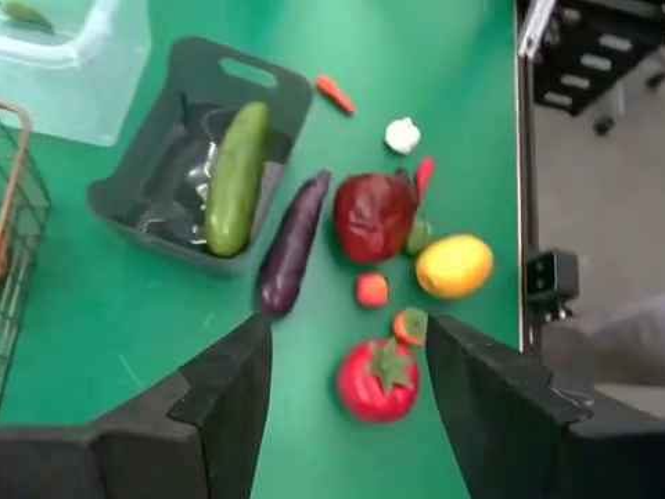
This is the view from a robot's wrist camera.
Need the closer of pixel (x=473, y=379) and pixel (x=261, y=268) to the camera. pixel (x=473, y=379)
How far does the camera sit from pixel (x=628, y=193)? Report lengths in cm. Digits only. 165
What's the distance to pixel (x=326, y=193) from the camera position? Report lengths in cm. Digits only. 45
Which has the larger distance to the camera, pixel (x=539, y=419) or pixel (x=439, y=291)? pixel (x=439, y=291)
